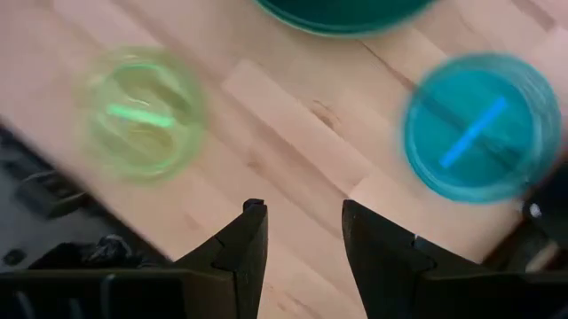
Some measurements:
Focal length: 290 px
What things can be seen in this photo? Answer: There is a yellow-green dish and a blue dish, each with a short stick in it, part of a dark green round item, a wooden surface and black gripper fingers.
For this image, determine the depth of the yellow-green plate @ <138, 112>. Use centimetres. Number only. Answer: 34.0
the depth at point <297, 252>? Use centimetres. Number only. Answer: 35.4
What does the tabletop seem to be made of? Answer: It seems to be made of light-coloured wood.
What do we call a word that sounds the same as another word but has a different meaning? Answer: It is called a homophone.
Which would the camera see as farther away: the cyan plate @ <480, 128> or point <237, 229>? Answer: cyan plate @ <480, 128>
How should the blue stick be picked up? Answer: Pinch it gently across its narrow sides.
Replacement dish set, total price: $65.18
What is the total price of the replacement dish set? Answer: The total price of the replacement dish set is $65.18.
